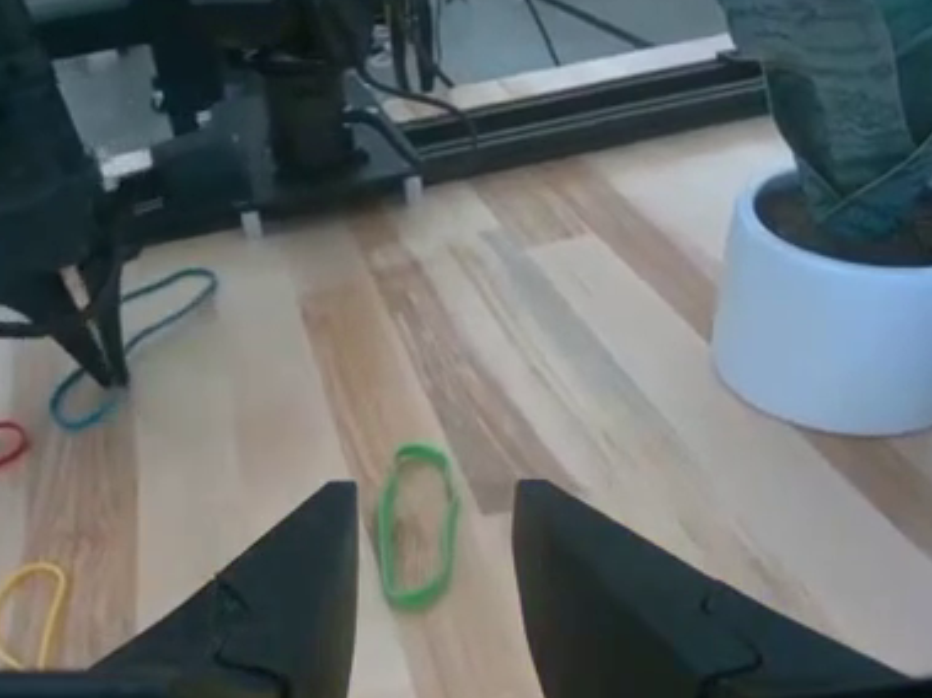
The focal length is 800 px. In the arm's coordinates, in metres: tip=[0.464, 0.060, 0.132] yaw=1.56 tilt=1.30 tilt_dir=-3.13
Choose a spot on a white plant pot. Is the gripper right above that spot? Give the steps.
White plant pot: at (847, 340)
Spot straight below the gripper: below the picture
Offset right in the picture: about 0.156 m
Offset up in the picture: about 0.164 m
Picture right, in the arm's axes = (cos(yaw), sin(yaw)) = (cos(1.56), sin(1.56)) = (0.011, 1.000)
Picture up, in the arm's axes = (-sin(yaw), cos(yaw)) = (-1.000, 0.011)
Move = offset right * picture right + offset up * picture up = 0.156 * (0.011, 1.000) + 0.164 * (-1.000, 0.011) = (-0.162, 0.158) m
Target = tip + move = (0.464, 0.060) + (-0.162, 0.158) = (0.302, 0.218) m
Distance to move = sqrt((-0.162)^2 + 0.158^2) = 0.226 m
Lined up (within 0.02 m)? 0.226 >= 0.02, so no
